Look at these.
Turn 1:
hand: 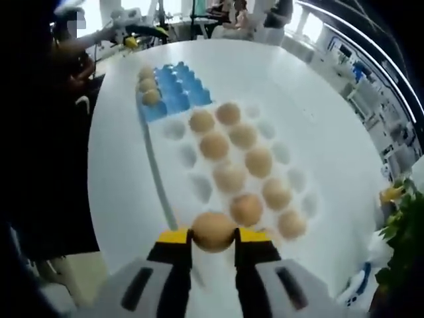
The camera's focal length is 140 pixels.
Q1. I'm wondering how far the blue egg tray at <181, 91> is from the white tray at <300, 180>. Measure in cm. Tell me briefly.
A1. ~29.4 cm

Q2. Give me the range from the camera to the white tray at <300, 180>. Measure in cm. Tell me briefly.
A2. That's 21.5 cm.

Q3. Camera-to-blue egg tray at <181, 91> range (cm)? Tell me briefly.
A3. The depth is 26.2 cm.

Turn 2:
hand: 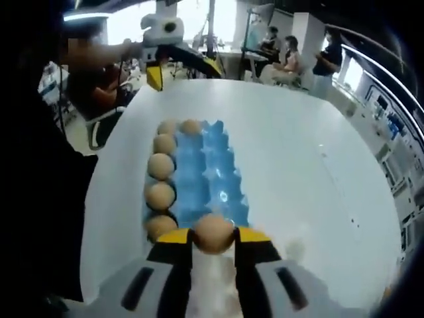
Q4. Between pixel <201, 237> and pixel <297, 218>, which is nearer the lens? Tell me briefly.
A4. Closer: pixel <201, 237>

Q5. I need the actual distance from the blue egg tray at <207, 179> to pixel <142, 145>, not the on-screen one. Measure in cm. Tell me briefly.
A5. The distance is about 17.9 cm.

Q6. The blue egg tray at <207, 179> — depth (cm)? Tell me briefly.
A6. About 19.6 cm.

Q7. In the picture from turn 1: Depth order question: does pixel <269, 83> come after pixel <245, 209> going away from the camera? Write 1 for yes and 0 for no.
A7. 1

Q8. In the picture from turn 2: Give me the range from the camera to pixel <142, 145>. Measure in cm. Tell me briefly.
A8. Its depth is about 27.6 cm.

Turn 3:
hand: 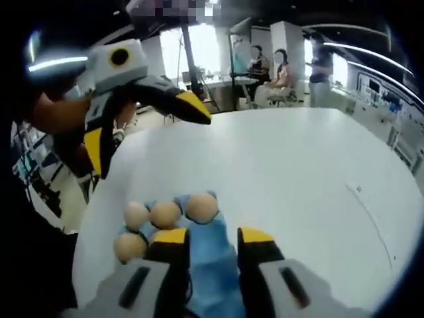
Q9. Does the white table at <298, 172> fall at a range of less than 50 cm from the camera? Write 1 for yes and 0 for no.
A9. 1

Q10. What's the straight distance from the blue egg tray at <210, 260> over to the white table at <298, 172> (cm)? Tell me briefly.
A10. Just about 21.7 cm.

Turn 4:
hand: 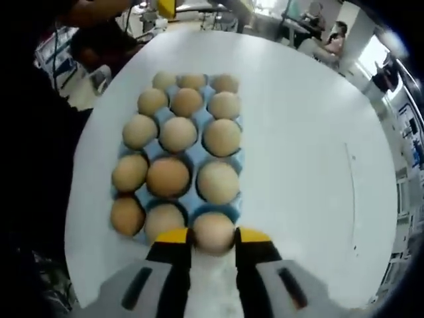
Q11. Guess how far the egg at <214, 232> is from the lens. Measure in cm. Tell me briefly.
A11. Somewhere near 9.7 cm.

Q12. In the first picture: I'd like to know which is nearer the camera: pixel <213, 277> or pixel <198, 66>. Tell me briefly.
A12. That's pixel <213, 277>.

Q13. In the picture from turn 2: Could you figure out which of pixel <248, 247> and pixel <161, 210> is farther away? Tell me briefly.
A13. I'd go with pixel <161, 210>.

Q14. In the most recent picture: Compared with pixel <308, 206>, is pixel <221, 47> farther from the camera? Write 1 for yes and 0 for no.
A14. 1

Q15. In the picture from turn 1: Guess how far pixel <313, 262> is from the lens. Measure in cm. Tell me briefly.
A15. Roughly 15.6 cm.

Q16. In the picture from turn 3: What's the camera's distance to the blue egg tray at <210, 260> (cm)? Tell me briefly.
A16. Its depth is about 11.7 cm.

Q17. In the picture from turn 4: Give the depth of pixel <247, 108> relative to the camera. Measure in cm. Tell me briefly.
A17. Approximately 20.2 cm.

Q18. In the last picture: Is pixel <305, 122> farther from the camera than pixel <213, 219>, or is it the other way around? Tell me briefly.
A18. The farther one is pixel <305, 122>.

